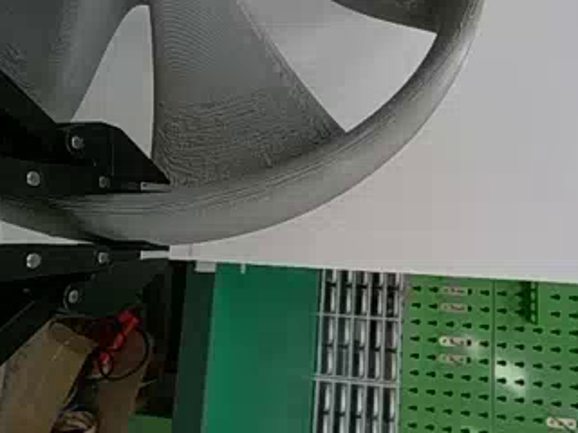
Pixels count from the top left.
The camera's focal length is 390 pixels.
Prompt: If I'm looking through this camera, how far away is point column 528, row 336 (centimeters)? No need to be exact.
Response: Estimated at 103 cm.

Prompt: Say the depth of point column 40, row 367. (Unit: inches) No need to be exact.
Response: The camera is 29 in from point column 40, row 367.

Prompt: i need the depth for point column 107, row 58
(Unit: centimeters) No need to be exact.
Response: Point column 107, row 58 sits about 44 cm away.

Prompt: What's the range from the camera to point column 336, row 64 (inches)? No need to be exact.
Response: About 15 in from the camera.

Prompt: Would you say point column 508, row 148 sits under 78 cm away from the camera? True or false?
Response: true

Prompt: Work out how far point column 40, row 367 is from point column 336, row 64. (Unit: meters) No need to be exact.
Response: About 0.75 m apart.

